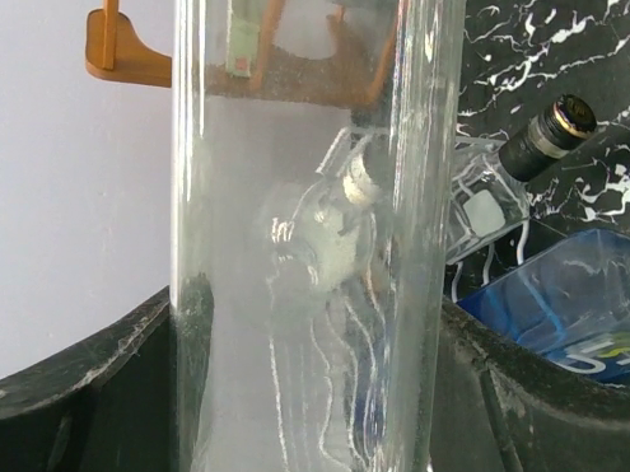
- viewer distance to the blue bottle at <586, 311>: 274mm
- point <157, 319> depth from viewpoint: 110mm
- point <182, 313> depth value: 101mm
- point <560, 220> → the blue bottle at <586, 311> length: 120mm
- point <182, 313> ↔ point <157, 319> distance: 12mm
